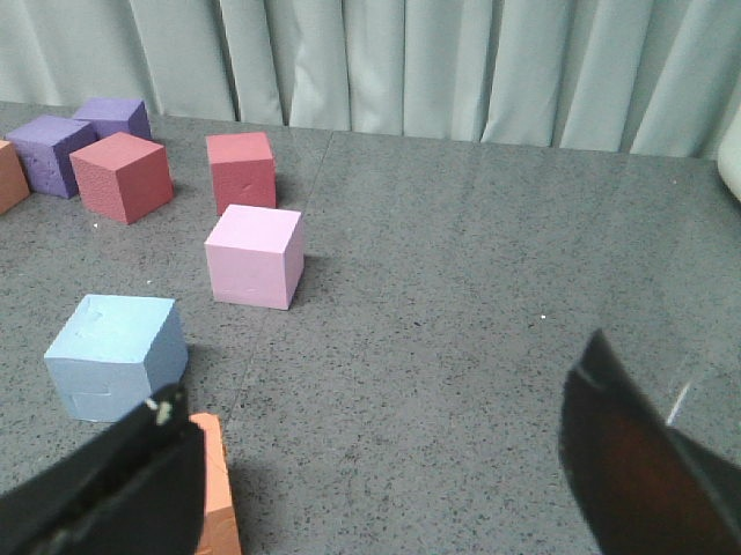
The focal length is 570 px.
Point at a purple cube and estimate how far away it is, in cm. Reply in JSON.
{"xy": [48, 139], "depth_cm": 56.1}
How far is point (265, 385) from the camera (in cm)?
41.0
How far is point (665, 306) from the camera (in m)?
0.499
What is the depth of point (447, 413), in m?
0.397
